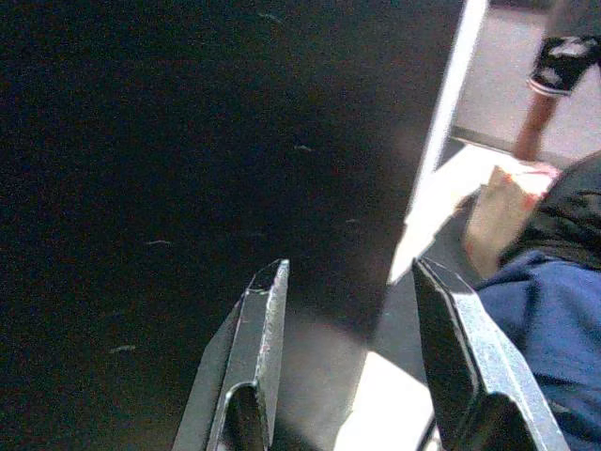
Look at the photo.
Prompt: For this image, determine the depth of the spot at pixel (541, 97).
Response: The camera is 1185 mm from the spot at pixel (541, 97).

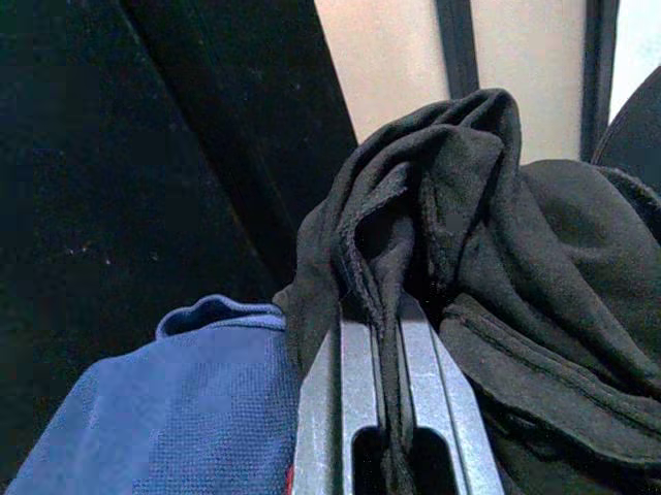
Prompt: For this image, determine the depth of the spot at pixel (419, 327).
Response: The camera is 86 mm from the spot at pixel (419, 327).

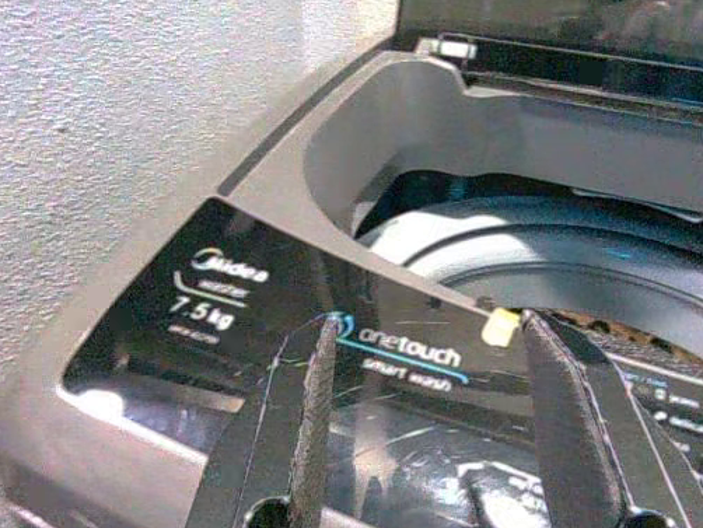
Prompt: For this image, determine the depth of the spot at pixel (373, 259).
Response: The camera is 223 mm from the spot at pixel (373, 259).

